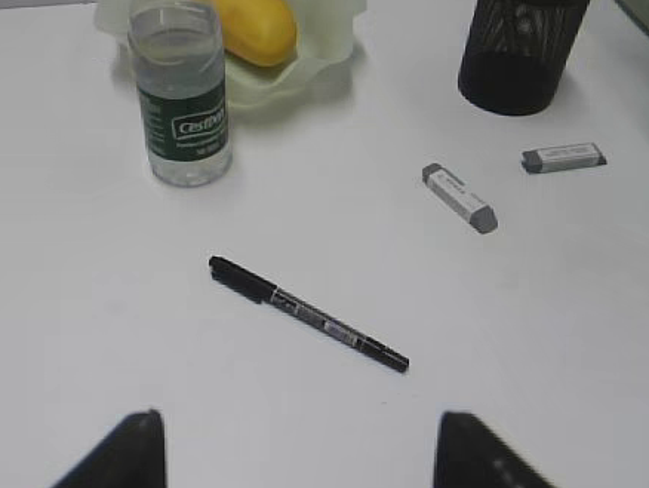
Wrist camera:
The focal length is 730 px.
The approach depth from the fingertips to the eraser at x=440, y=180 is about 40.0 cm.
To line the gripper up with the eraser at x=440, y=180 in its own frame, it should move 10.7 cm to the right and 5.3 cm down.
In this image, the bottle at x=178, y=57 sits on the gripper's left.
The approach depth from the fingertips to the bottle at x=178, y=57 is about 35.4 cm.
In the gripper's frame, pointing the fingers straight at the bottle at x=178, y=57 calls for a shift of 6.7 cm to the left and 3.4 cm up.
